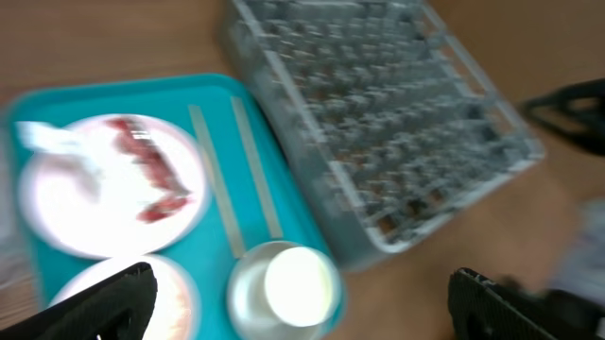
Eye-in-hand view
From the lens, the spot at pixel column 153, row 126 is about 40.4cm away.
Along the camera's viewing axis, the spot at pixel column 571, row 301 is 37.0cm out.
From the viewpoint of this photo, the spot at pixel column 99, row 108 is 40.5cm away.
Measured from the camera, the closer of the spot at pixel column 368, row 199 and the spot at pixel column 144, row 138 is the spot at pixel column 144, row 138.
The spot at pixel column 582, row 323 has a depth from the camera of 34.5cm.
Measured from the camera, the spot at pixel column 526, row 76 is 77.0cm away.
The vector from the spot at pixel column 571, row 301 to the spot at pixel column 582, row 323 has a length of 3.0cm.
